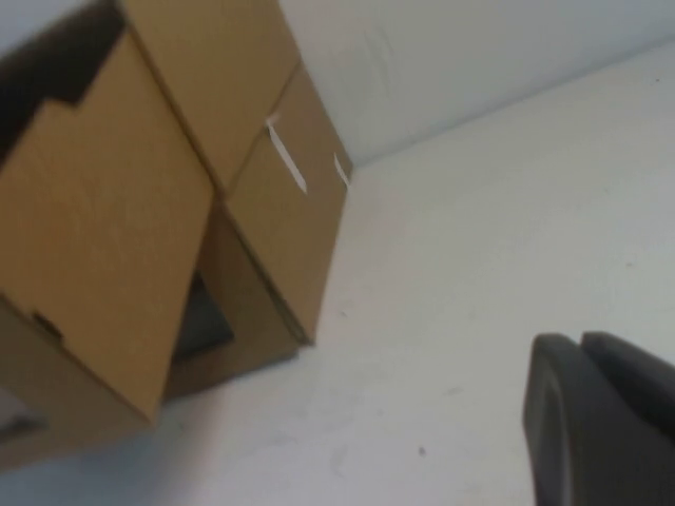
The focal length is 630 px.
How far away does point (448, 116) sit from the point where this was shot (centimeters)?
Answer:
81.1 cm
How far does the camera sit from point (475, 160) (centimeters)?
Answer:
69.3 cm
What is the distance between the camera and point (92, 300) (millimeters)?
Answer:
324 mm
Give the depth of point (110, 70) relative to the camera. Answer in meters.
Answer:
0.397 m
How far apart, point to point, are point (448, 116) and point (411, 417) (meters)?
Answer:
0.502 m
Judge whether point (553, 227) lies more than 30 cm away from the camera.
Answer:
yes
